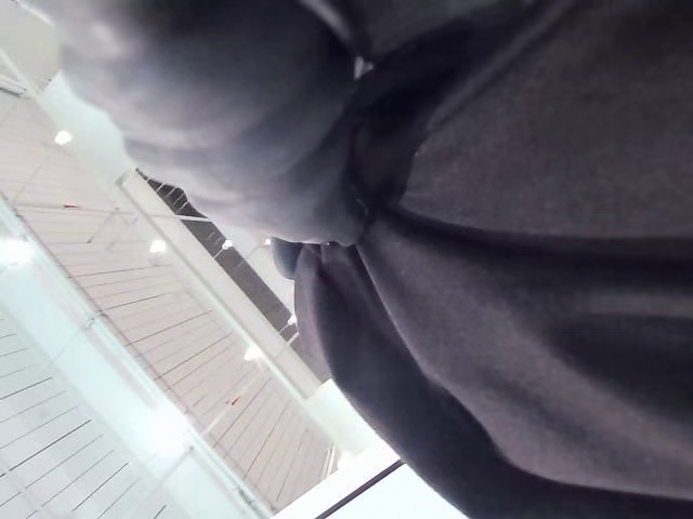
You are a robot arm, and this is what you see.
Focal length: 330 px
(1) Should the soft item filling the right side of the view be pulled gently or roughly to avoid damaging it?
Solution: Gently
(2) Check: the spot at (x=350, y=185) nearer than 4 inches to camera? (Y/N)
Solution: Y
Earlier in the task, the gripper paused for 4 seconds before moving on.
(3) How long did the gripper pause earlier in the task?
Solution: 4 seconds
(4) Camera distance of the spot at (x=525, y=423)? (in inches) Round it.
Solution: Around 3 inches.
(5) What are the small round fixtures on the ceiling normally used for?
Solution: They are used to light up the room.
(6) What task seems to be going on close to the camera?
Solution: A piece of dark fabric seems to be being handled.
(7) What's the depth to the black cloth at (x=540, y=270)? (in inches) Round it.
Solution: Its depth is about 2 inches.
